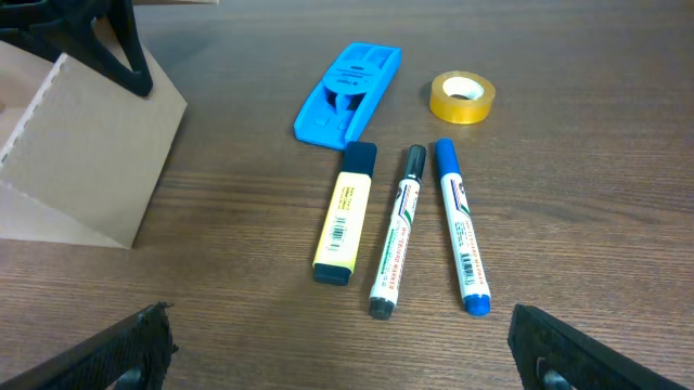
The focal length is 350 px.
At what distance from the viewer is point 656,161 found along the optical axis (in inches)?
10.77

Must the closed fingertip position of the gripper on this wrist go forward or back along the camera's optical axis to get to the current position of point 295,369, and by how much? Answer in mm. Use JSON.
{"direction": "forward", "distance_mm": 99}

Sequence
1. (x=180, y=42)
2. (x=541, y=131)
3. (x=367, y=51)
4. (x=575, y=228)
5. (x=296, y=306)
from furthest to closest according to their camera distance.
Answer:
(x=180, y=42) > (x=367, y=51) > (x=541, y=131) > (x=575, y=228) > (x=296, y=306)

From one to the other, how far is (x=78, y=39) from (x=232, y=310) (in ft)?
0.571

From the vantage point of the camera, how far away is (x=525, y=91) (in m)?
0.339

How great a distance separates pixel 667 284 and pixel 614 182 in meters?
0.082

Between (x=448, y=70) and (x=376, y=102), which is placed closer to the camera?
(x=376, y=102)

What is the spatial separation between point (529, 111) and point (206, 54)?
0.361 meters

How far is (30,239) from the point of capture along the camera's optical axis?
0.259m

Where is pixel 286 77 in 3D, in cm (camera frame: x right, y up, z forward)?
(-6.1, 12.5, 37.8)

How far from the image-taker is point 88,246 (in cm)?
25.4

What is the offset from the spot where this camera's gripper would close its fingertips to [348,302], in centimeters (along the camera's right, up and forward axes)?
(0.3, -3.2, 12.2)

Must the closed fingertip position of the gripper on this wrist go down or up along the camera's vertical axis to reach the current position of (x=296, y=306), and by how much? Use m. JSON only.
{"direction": "down", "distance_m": 0.035}

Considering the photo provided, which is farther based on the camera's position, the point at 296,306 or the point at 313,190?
the point at 313,190

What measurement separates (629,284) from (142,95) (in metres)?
0.347

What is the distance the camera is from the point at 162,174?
11.64 inches

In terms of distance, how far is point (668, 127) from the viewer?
29.8 centimetres

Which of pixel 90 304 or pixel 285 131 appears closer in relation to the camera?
pixel 90 304

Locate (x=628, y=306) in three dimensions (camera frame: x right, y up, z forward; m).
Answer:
(0.167, -0.066, 0.205)

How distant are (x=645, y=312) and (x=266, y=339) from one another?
0.725 ft

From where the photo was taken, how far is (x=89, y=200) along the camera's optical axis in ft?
0.699

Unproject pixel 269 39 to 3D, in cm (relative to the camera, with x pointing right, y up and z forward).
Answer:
(-9.2, 19.1, 43.5)

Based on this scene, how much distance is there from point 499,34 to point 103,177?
424mm

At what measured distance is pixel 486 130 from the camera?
308 millimetres

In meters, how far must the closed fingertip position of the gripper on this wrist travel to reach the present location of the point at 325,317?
0.124

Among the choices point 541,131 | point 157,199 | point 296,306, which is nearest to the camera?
point 296,306

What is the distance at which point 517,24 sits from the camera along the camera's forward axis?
0.423 m
